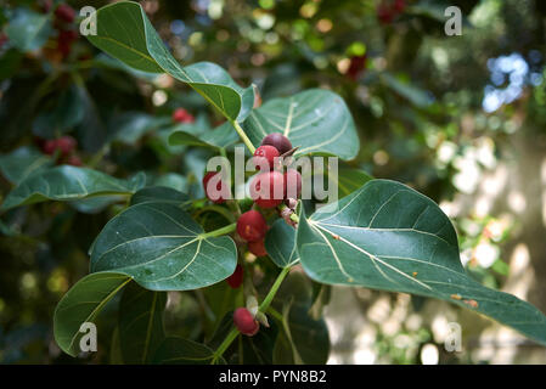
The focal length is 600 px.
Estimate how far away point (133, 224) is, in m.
0.281
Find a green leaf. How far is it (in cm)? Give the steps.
Position in the image: (163, 249)
Endpoints: (97, 237), (236, 261)
Apparent size = √((236 - 97)² + (261 - 237)²) = 141 px
Actual size ≈ 6.4 cm
Depth = focal length × actual size / apparent size = 600 × 6.4 / 141 = 27.2 cm
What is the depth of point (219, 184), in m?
0.307
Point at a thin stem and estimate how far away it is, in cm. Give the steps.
Position in the image: (260, 309)
Endpoints: (210, 362), (290, 266)
Apparent size = √((290 - 210)² + (362 - 266)²) = 125 px
Actual size ≈ 6.1 cm
Depth = focal length × actual size / apparent size = 600 × 6.1 / 125 = 29.3 cm
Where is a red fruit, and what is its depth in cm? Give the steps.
Position in the image: (268, 189)
Endpoints: (260, 206), (276, 172)
Apparent size = √((276 - 260)² + (206 - 172)²) = 38 px
Actual size ≈ 1.7 cm
Depth = focal length × actual size / apparent size = 600 × 1.7 / 38 = 26.8 cm
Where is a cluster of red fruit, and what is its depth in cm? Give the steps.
Position in the image: (264, 198)
Endpoints: (235, 325), (274, 133)
Apparent size = √((274 - 235)² + (325 - 133)²) = 196 px
Actual size ≈ 9.1 cm
Depth = focal length × actual size / apparent size = 600 × 9.1 / 196 = 27.9 cm
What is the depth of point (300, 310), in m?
0.388
